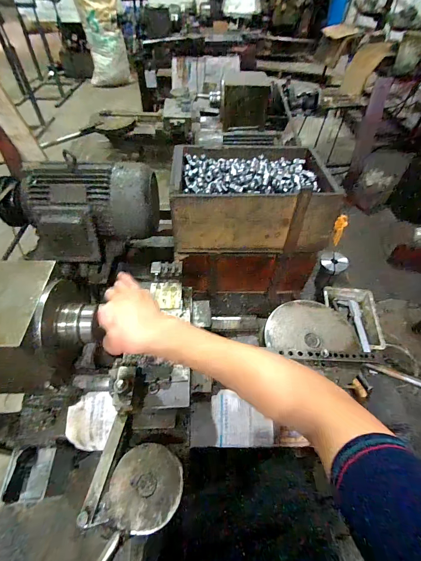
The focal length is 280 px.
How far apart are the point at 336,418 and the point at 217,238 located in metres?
0.433

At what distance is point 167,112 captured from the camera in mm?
1160

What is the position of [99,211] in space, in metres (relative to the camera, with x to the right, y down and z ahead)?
(-0.262, -0.163, 0.656)

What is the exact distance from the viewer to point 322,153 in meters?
2.311

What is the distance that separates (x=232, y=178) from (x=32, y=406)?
65.6cm

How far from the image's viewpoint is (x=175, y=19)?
7.065ft

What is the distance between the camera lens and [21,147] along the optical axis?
79.4cm

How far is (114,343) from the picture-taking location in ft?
1.141

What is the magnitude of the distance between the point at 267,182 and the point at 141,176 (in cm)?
31.8

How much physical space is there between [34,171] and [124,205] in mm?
214

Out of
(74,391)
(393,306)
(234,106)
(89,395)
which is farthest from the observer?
(393,306)

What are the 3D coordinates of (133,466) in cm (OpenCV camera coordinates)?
(-10.9, 26.5, 39.4)

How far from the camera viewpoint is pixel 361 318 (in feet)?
2.388

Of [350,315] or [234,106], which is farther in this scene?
[234,106]

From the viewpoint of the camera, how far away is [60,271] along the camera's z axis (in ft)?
2.134

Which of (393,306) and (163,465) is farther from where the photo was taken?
(393,306)

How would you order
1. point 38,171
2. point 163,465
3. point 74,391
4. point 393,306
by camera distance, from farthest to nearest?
point 393,306
point 38,171
point 74,391
point 163,465

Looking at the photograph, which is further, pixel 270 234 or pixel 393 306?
pixel 393 306

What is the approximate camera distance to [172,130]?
3.629 feet

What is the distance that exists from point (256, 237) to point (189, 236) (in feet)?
0.496

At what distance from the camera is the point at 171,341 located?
1.139ft

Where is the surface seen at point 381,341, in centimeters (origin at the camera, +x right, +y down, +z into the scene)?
(40.8, 14.5, 66.1)

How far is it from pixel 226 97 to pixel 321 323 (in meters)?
1.021
